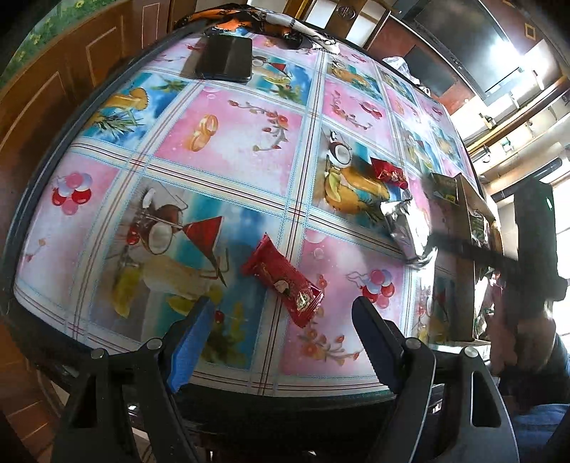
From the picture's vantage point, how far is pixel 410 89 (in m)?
0.465

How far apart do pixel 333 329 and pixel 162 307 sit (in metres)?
0.135

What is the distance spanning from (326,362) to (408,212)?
173 millimetres

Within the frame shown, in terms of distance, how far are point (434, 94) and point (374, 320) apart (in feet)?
7.050

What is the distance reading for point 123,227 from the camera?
135mm

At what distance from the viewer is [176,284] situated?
14.1cm

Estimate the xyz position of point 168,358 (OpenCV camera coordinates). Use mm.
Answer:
(-42, 43, 63)

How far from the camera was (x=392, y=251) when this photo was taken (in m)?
0.219

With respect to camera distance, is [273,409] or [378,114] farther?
[378,114]

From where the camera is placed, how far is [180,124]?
177 millimetres

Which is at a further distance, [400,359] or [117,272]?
[117,272]

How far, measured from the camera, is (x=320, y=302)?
17.0cm

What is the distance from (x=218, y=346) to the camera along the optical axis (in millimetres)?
138

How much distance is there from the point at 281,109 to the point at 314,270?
188mm

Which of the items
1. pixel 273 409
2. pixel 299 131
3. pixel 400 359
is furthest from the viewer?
pixel 299 131

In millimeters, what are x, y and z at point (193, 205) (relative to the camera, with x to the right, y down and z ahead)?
(-71, -27, 161)

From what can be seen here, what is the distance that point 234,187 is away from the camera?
0.177 m

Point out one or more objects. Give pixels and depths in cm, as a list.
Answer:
- long red snack packet (283, 281): 15.1 cm
- smaller red packet (388, 173): 23.4 cm
- silver foil packet (406, 228): 20.6 cm
- green packet (444, 187): 28.4 cm
- patterned tablecloth (228, 142): 18.9 cm
